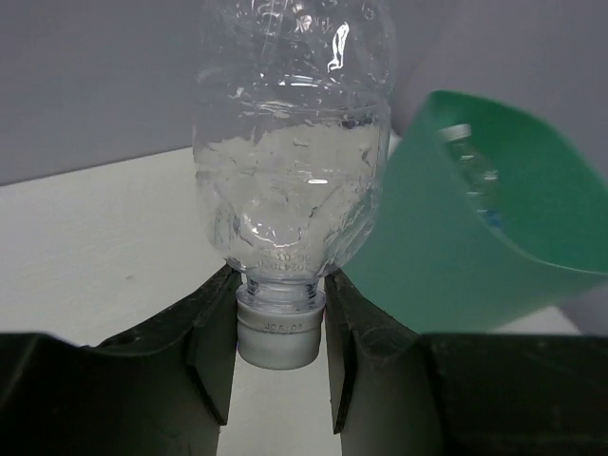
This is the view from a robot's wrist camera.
Input: Do you see a white cap anywhere?
Output: yes
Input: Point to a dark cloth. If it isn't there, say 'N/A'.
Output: N/A
